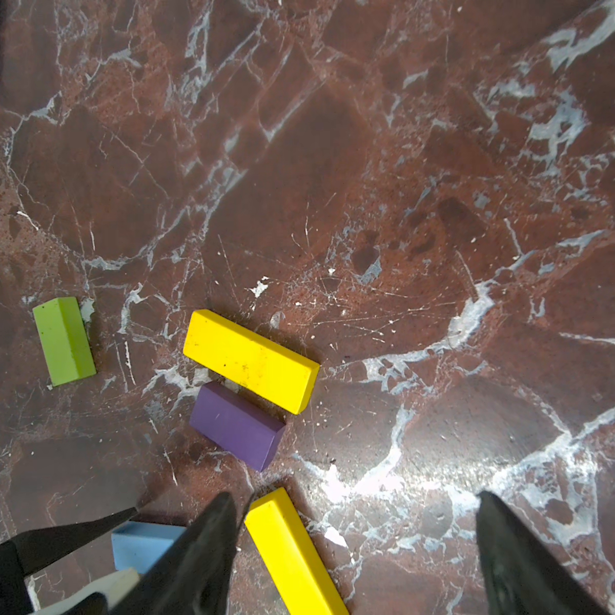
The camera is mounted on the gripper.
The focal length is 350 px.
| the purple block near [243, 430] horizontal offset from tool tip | left by 74 millimeters |
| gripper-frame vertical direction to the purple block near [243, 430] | down |
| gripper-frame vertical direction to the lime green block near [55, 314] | down |
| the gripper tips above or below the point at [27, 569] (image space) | above |
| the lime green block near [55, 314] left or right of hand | left |
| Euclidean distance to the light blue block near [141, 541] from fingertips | 254 millimeters |
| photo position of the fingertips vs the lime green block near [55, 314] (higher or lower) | lower |
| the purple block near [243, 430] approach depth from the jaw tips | 106 millimeters |
